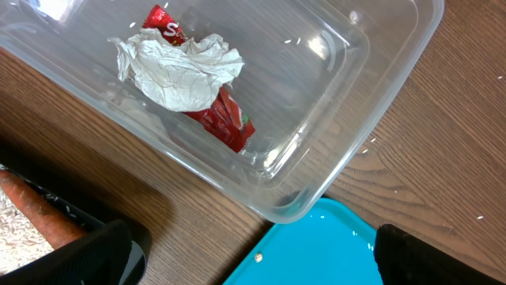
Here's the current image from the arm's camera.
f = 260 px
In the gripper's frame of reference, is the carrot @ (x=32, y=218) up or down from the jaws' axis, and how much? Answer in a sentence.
The up/down offset of the carrot @ (x=32, y=218) from the tool axis, in the tool frame, is 3.4 inches down.
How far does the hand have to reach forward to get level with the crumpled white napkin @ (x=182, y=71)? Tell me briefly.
5.2 inches forward.
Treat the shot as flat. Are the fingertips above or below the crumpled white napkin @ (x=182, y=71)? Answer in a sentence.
In the shot, the fingertips are below the crumpled white napkin @ (x=182, y=71).
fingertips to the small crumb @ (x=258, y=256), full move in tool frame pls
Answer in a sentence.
Go 0.2 inches right, 6.0 inches down and 4.7 inches forward.
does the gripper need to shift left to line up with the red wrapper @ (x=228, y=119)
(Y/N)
Y
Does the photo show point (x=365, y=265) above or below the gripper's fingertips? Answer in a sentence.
Point (x=365, y=265) appears below the gripper's fingertips in the photo.
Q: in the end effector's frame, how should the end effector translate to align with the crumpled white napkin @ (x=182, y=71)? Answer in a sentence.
Shift 2.2 inches left and 1.4 inches up.
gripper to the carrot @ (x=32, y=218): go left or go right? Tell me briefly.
Looks like left.
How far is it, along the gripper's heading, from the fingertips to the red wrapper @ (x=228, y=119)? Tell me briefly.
Estimated 5.6 inches.
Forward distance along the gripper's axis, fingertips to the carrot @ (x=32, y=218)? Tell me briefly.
Close to 4.1 inches.
